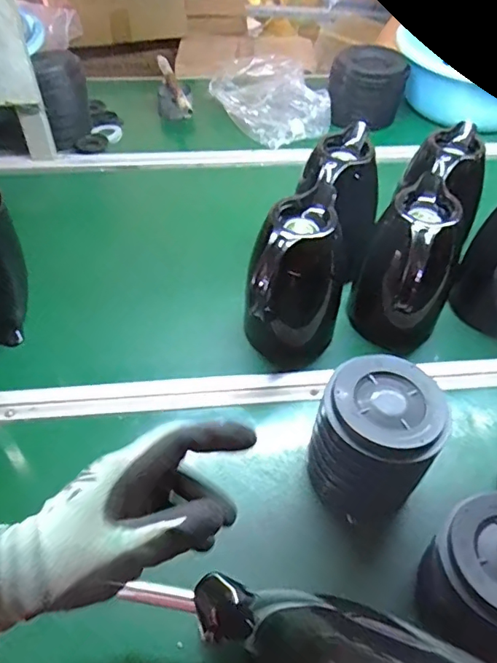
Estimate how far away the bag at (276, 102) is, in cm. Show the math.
Endpoints: (209, 92), (328, 93)
Actual size ≈ 25.5 cm
Size in the image = √((328 − 209)² + (93 − 92)²) = 119 px
Focal length ≈ 520 px
Depth = focal length × actual size ÷ size in the image = 520 × 25.5 ÷ 119 = 111.4 cm
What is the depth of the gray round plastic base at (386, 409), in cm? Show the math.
Endpoints: (325, 409), (449, 409)
Actual size ≈ 12.3 cm
Size in the image = 449 − 325 = 124 px
Depth = focal length × actual size ÷ size in the image = 520 × 12.3 ÷ 124 = 51.6 cm
